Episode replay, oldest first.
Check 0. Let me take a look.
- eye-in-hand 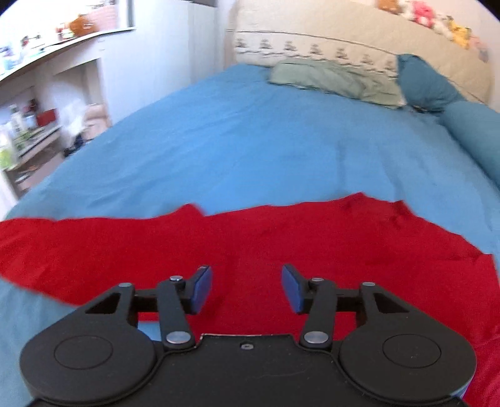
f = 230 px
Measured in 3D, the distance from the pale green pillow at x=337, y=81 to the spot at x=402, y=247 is 89 centimetres.
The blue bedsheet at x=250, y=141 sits 47 centimetres from the camera.
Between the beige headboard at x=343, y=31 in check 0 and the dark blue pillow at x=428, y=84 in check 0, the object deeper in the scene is the beige headboard.
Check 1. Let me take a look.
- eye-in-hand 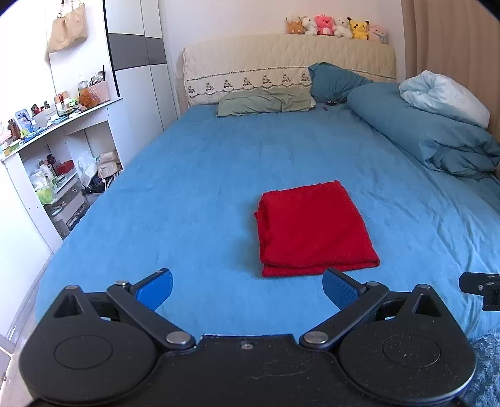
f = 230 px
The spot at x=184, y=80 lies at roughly 175 centimetres from the camera.
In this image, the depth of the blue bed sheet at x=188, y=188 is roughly 69 centimetres.
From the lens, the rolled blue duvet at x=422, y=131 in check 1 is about 63 centimetres away.
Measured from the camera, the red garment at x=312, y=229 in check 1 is 46 centimetres away.
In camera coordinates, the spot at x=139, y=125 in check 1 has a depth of 128 centimetres.
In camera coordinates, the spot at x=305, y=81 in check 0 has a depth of 89 centimetres.
